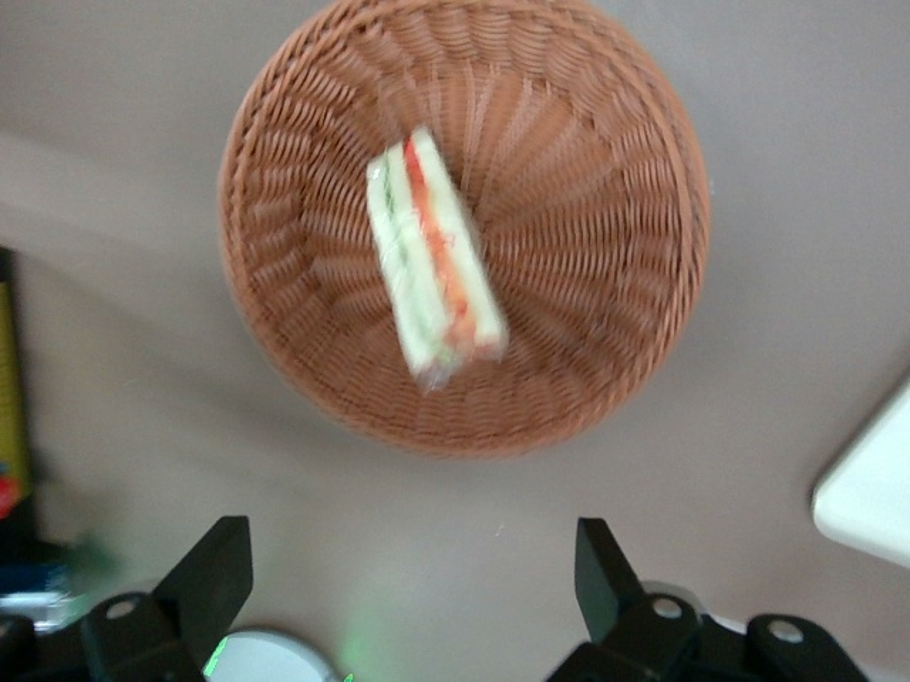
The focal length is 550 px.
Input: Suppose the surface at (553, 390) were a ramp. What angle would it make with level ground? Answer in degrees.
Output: 55 degrees
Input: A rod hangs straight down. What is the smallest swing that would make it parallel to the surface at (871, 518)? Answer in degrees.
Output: 89 degrees
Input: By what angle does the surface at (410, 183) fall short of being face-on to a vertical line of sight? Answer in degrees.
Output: 53 degrees
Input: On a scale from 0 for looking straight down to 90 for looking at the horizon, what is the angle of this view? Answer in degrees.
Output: 26 degrees
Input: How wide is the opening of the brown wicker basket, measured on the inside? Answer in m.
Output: 0.276 m
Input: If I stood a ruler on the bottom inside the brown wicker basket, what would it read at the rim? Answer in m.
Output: 0.047 m
